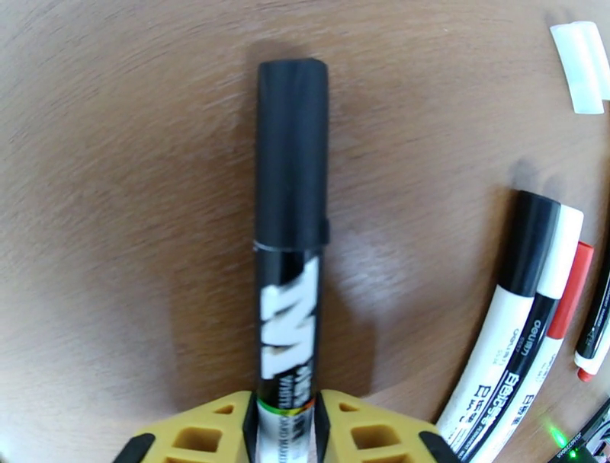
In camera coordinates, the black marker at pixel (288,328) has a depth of 0.067 m.
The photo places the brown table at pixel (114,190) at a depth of 0.068 m.
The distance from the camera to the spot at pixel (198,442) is 0.065 m.
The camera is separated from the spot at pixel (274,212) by 0.061 m.
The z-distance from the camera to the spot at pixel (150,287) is 0.076 m.
